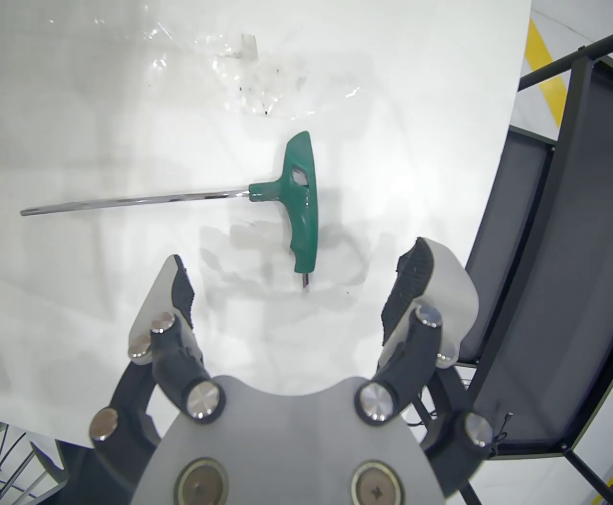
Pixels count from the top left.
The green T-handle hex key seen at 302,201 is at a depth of 0.12 m.
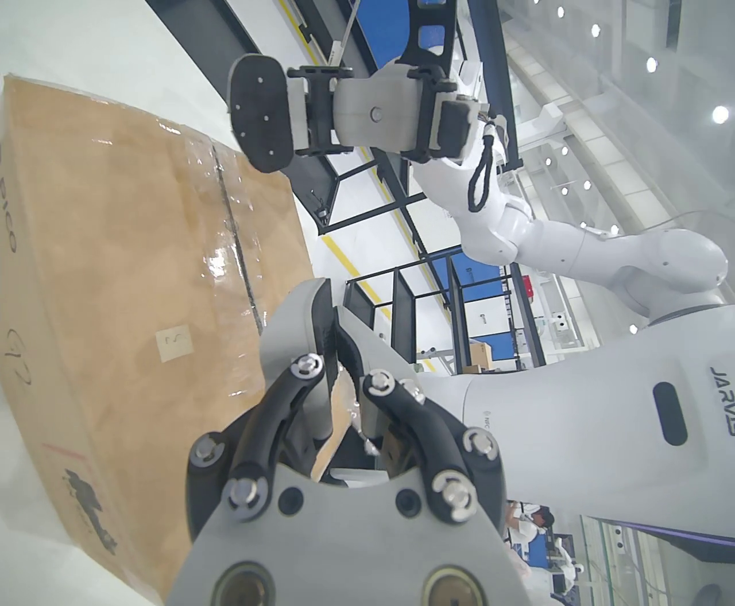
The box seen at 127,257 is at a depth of 0.14 m.
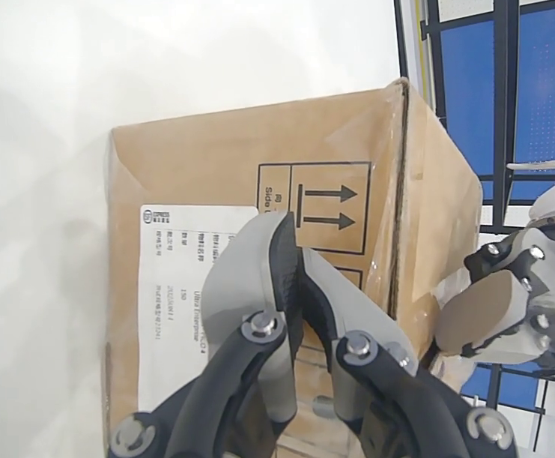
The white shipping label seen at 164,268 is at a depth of 0.18 m.
